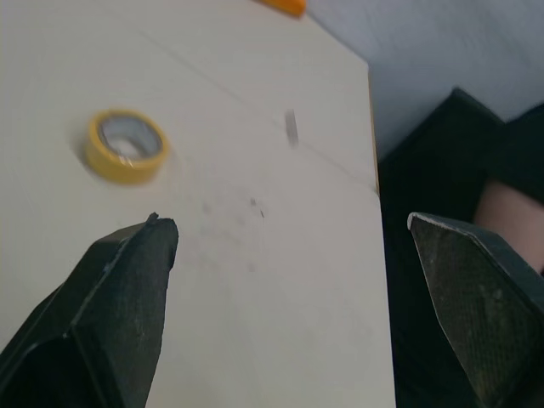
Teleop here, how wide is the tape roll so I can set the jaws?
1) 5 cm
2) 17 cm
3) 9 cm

1

